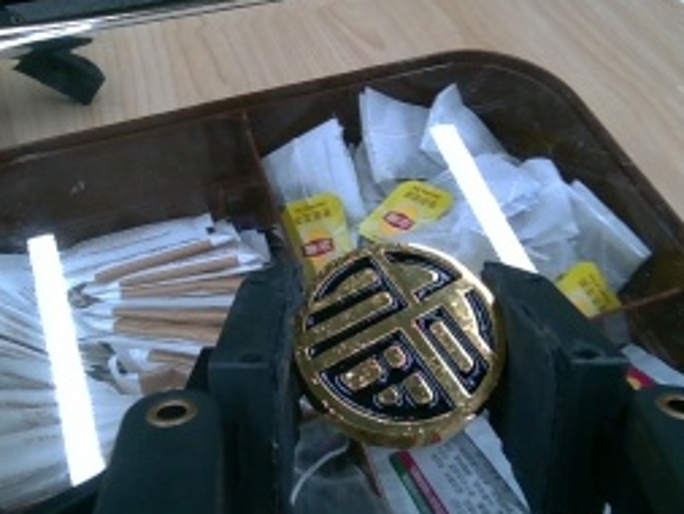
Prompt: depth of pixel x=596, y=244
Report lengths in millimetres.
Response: 216 mm

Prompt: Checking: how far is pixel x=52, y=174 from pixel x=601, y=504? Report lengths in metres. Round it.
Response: 0.21 m

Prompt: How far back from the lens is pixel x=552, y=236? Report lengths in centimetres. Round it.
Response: 21 cm

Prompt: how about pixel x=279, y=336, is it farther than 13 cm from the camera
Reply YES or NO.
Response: NO

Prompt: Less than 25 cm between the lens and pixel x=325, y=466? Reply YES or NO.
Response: YES

